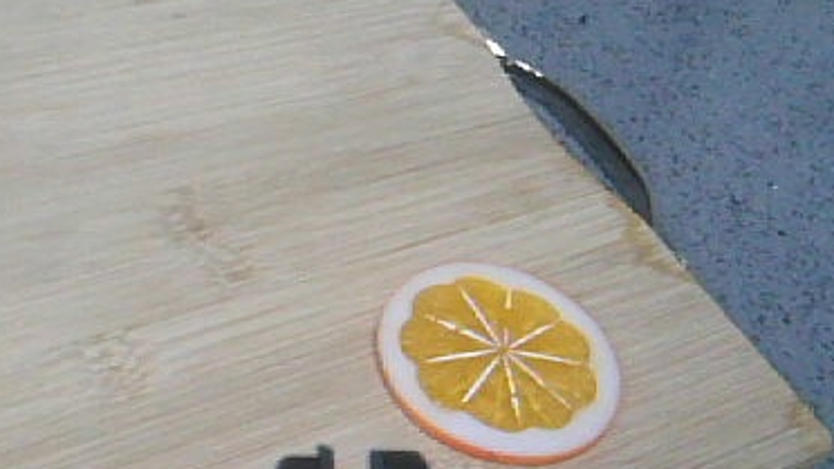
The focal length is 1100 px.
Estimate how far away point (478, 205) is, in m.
0.298
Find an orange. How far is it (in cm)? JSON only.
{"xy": [489, 355], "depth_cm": 25.8}
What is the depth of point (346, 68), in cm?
32.9
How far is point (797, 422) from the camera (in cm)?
26.4
